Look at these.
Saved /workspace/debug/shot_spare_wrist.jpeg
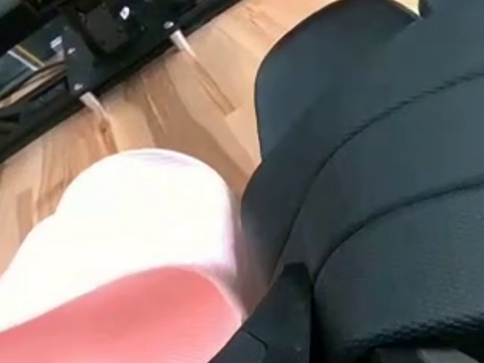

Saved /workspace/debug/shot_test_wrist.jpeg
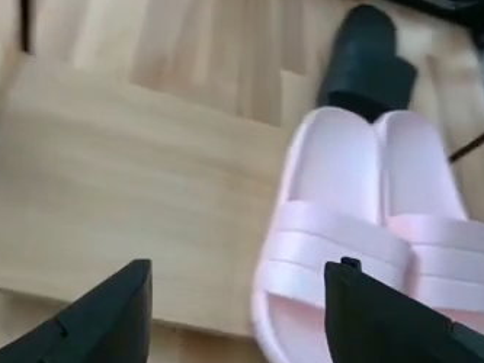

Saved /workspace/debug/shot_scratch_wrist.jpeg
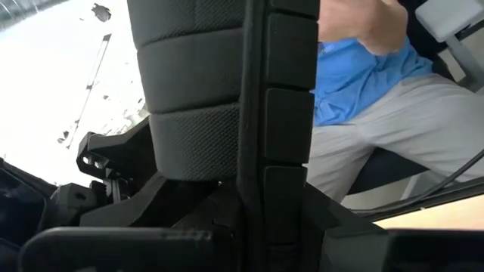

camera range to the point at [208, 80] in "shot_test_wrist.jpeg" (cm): 51.1
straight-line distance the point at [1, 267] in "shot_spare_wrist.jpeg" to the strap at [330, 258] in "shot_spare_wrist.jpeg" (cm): 37.7
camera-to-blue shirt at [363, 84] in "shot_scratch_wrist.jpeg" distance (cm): 93.8
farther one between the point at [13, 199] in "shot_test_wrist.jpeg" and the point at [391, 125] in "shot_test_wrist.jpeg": point at [391, 125] in "shot_test_wrist.jpeg"
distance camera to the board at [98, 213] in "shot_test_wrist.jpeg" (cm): 34.0
